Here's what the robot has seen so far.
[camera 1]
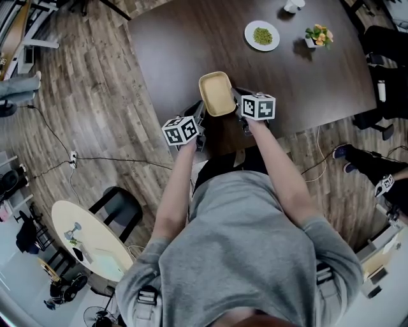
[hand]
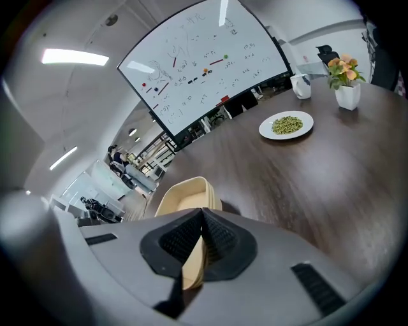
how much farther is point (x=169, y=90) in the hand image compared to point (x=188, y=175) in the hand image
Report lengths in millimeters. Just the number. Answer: 296
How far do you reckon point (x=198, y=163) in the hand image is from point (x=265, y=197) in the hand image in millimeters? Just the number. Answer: 269
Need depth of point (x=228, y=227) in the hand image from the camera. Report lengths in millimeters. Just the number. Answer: 68
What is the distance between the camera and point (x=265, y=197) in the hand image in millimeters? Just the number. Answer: 141
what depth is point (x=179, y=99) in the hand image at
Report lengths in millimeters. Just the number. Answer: 690
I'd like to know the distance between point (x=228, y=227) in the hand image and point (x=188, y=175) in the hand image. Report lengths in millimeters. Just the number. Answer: 295
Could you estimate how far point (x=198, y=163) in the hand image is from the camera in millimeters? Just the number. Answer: 372
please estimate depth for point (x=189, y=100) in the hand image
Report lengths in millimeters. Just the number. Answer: 693
